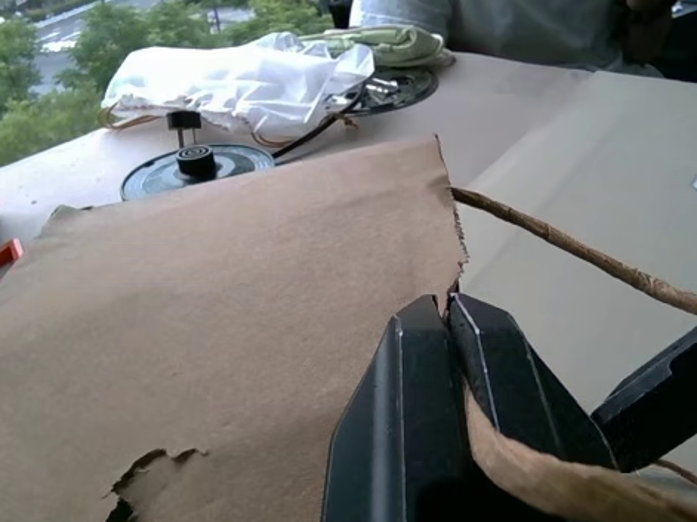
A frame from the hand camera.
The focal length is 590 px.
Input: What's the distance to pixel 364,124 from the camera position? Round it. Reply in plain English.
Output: The camera is 23 in from pixel 364,124.
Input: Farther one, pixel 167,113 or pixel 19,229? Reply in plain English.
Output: Pixel 167,113 is further.
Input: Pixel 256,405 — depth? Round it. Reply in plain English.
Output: About 4 in.
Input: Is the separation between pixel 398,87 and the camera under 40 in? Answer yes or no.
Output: Yes
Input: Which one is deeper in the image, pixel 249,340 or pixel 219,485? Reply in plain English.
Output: Pixel 249,340, I'd say.
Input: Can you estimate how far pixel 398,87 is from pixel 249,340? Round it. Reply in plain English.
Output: That's roughly 22 in.
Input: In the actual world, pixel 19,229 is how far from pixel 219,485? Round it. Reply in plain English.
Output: 17 in or so.
